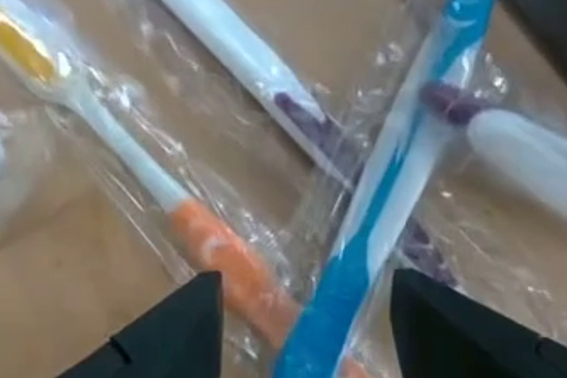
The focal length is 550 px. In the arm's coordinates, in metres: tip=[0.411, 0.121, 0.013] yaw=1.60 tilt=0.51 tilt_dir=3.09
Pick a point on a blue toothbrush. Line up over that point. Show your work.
Blue toothbrush: pixel (377, 221)
Going straight down, the gripper lands at: (317, 297)
Error right in the picture ~ 0.013 m
Error up in the picture ~ 0.017 m
Picture right, in the arm's axes = (cos(yaw), sin(yaw)) = (cos(1.60), sin(1.60)) = (-0.029, 1.000)
Picture up, in the arm's axes = (-sin(yaw), cos(yaw)) = (-1.000, -0.029)
Move = error right * picture right + error up * picture up = 0.013 * (-0.029, 1.000) + 0.017 * (-1.000, -0.029) = (-0.017, 0.013) m
Goal = tip + move = (0.411, 0.121) + (-0.017, 0.013) = (0.394, 0.134) m
Length of the move = sqrt((-0.017)**2 + 0.013**2) = 0.021 m
Lined up already (within 0.02 m)? 0.021 >= 0.02, so no
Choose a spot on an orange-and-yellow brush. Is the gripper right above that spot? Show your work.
Orange-and-yellow brush: pixel (121, 151)
Going straight down, the gripper lands at: (317, 297)
Error right in the picture ~ -0.043 m
Error up in the picture ~ 0.032 m
Picture right, in the arm's axes = (cos(yaw), sin(yaw)) = (cos(1.60), sin(1.60)) = (-0.029, 1.000)
Picture up, in the arm's axes = (-sin(yaw), cos(yaw)) = (-1.000, -0.029)
Move = error right * picture right + error up * picture up = -0.043 * (-0.029, 1.000) + 0.032 * (-1.000, -0.029) = (-0.031, -0.044) m
Goal = tip + move = (0.411, 0.121) + (-0.031, -0.044) = (0.380, 0.077) m
Length of the move = sqrt((-0.031)**2 + (-0.044)**2) = 0.054 m
Lined up (within 0.02 m)? 0.054 >= 0.02, so no
